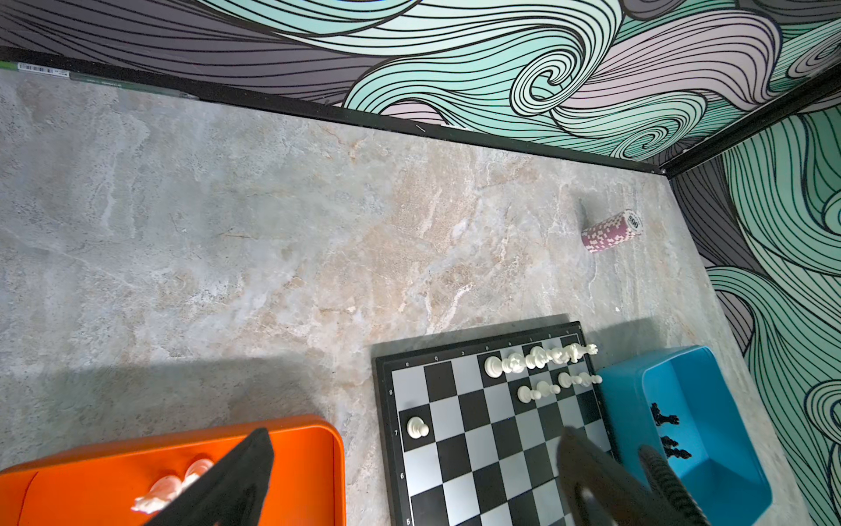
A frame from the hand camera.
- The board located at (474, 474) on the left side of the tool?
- no
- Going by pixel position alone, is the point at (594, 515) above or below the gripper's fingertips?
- below
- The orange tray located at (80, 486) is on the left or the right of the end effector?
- left
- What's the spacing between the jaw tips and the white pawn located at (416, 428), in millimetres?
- roughly 186 mm
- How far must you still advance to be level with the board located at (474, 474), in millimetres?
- roughly 106 mm
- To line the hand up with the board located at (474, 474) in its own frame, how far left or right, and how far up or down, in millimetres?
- right 59 mm, then down 196 mm
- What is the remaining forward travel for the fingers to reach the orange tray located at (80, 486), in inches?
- roughly 2.1 in
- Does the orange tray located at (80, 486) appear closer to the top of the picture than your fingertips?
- no
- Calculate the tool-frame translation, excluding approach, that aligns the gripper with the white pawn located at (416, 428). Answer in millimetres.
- right 4 mm, then down 147 mm
